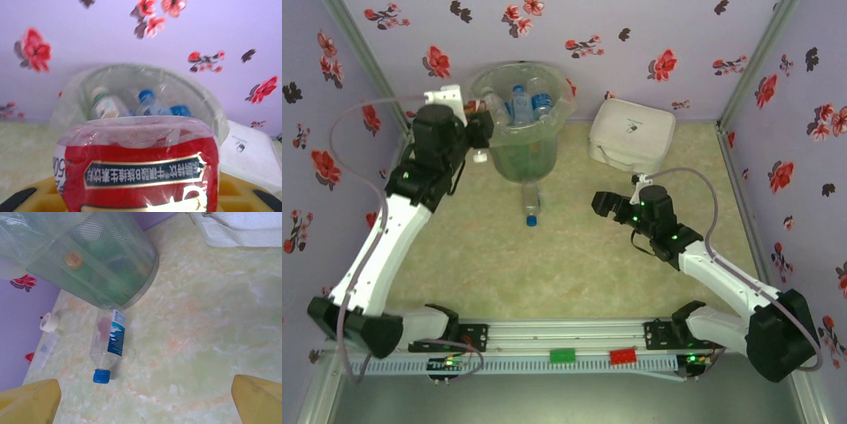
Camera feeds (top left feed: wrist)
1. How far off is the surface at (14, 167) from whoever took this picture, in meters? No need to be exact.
approx. 0.45 meters
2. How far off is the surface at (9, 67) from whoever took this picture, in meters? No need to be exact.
approx. 0.46 meters
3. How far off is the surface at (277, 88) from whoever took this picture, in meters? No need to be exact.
approx. 0.60 meters
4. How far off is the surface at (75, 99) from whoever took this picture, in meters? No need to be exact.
approx. 0.27 meters
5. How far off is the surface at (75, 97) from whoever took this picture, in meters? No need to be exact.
approx. 0.28 meters
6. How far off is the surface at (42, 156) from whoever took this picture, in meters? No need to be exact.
approx. 0.49 meters
